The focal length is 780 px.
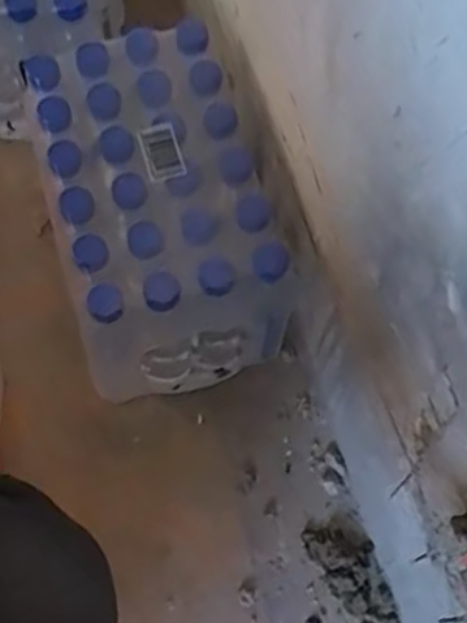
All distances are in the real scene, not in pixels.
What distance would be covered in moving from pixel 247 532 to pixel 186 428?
0.125m

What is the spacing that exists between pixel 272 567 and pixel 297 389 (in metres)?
0.186

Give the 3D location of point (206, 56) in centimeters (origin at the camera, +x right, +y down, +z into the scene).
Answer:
(-2.7, -24.0, 76.9)

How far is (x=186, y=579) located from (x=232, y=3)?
0.551 meters

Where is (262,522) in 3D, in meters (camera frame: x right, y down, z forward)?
(0.029, 0.211, 0.760)

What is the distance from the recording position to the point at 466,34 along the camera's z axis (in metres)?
0.385

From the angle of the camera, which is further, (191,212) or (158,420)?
(158,420)

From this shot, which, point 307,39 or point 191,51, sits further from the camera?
point 191,51

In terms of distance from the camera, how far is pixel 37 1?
0.792 m

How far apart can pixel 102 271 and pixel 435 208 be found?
13.03 inches

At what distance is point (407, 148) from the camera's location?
0.472 meters

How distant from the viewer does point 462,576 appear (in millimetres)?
554

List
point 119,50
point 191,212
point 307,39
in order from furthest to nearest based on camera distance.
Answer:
point 119,50
point 191,212
point 307,39

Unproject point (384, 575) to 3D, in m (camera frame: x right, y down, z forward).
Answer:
(0.147, 0.258, 0.742)

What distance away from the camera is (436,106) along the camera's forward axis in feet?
1.413

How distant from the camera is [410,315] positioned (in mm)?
526

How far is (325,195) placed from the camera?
2.077 ft

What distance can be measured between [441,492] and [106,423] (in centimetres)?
37.4

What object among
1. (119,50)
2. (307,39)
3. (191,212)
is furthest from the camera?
(119,50)

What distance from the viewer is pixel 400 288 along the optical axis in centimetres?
52.9

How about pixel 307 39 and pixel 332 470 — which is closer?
pixel 307 39

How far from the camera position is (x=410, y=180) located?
47.8 centimetres

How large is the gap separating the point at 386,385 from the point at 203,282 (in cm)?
17.8
